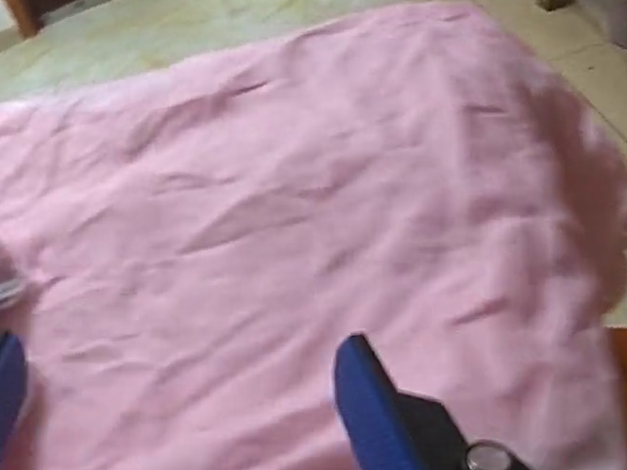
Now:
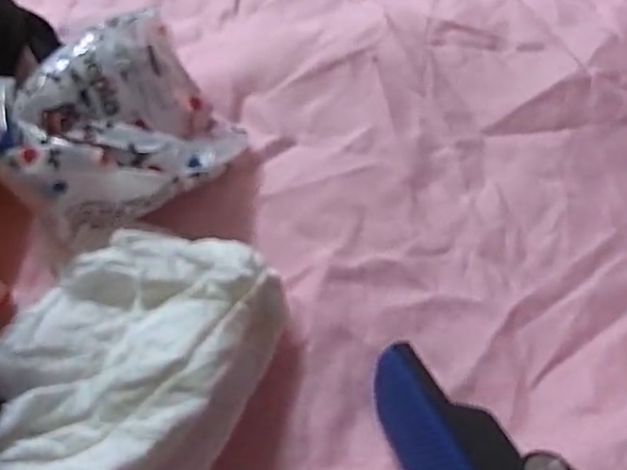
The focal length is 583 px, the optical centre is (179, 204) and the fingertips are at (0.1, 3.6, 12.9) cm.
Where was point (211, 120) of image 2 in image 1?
[13, 269]
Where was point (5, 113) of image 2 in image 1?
out of view
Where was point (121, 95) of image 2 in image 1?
out of view
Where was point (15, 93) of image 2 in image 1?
out of view
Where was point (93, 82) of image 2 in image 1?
out of view
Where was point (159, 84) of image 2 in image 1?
out of view
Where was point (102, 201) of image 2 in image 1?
out of view
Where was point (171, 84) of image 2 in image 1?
out of view
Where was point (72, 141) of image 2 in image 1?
out of view
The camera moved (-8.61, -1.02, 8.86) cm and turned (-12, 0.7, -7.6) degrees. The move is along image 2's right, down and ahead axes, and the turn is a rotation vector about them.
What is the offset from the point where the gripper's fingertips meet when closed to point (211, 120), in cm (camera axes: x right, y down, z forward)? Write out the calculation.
Match in image 1: (13, 269)
Lens distortion: small
With the camera's turn undone = (13, 269) rotated by (12, -0.7, 7.6) degrees = (6, 124)
Disparity in x = 6 - 211 = -205 px
Pixels from centre = 6 - 179 = -173 px
Depth = (focal length * move right - pixels from centre * move ahead) / disparity = (583 * (-8.61) - (-173) * 8.86) / (-205) = (-5019.63 - (-1532.78)) / (-205) = -3486.85 / (-205) = 17.0 cm
Right of the camera = (x - centre x) * depth / focal length = (211 - 179) * 17.0 / 583 = 0.9 cm
Down from the camera = (y - centre y) * depth / focal length = (120 - 204) * 17.0 / 583 = -2.4 cm
Offset = (right, down, depth) - fingertips = (0.9, -2.4, 17.0) - (0.1, 3.6, 12.9) = (0.8, -6.0, 4.1) cm
Would the fingertips close on that exact spot? no
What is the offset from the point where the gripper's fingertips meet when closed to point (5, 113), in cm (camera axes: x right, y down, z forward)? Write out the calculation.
Match in image 1: out of view, so can't triangulate
Depth by eye ≈ 14.2 cm
Right of the camera ≈ -4.4 cm
Down from the camera ≈ -2.3 cm
Offset = (right, down, depth) - fingertips = (-4.4, -2.3, 14.2) - (0.1, 3.6, 12.9) = (-4.5, -5.9, 1.3) cm
Would the fingertips close on that exact spot? no
